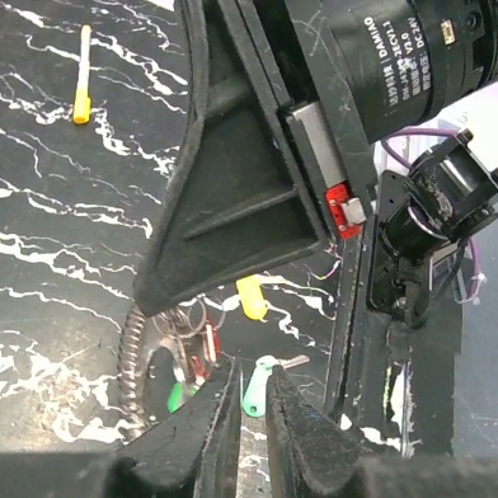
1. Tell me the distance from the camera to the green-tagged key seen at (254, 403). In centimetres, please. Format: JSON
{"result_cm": 43.0}
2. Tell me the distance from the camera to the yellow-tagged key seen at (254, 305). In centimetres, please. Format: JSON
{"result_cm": 47.2}
